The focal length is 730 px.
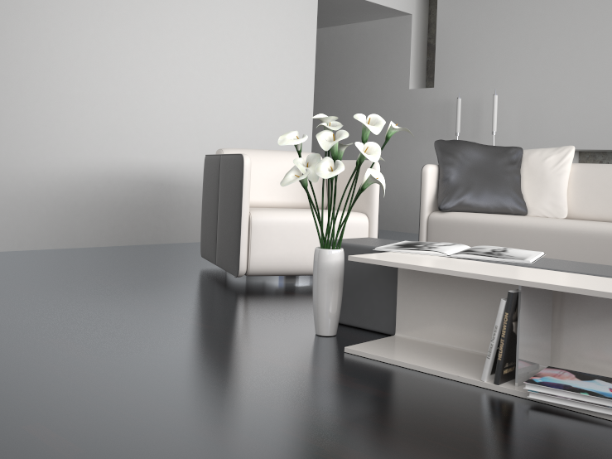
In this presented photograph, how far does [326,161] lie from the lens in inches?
93.2

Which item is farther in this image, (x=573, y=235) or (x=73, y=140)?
(x=73, y=140)

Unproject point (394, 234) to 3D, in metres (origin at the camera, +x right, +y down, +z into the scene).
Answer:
(0.88, 0.04, 7.29)

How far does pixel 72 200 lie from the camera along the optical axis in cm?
495

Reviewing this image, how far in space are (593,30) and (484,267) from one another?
4.63 metres

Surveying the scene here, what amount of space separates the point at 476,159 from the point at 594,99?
2273 mm

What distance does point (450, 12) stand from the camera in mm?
7055

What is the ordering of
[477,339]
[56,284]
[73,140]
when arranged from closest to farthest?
[477,339]
[56,284]
[73,140]

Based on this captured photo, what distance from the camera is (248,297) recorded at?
3363 millimetres

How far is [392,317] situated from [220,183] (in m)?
1.59

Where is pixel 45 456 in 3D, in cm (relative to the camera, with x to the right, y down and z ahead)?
(-51, 45, 150)

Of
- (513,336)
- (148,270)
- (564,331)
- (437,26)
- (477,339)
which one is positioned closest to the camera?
(513,336)

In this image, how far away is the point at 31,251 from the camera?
15.5 feet

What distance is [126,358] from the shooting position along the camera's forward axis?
7.38ft

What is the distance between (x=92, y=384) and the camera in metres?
1.97

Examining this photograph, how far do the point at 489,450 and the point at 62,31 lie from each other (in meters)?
4.14

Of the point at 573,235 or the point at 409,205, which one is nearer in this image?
the point at 573,235

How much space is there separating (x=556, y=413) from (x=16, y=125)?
3.86 metres

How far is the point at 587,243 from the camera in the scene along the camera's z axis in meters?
3.70

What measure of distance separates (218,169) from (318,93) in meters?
4.58

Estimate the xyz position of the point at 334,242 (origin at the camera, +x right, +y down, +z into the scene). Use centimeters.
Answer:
(10, 4, 267)

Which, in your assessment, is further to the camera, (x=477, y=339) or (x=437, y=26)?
(x=437, y=26)

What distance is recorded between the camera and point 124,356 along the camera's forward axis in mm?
2268
